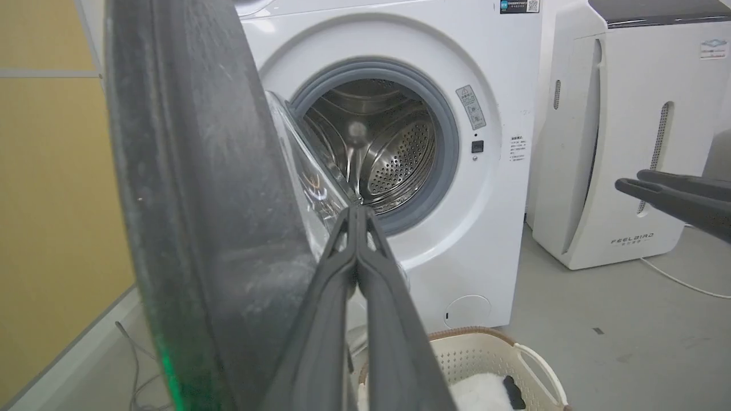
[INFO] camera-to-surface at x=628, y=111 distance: 64.9 cm
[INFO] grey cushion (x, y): Not in frame
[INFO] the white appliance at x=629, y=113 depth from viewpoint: 65.2 cm
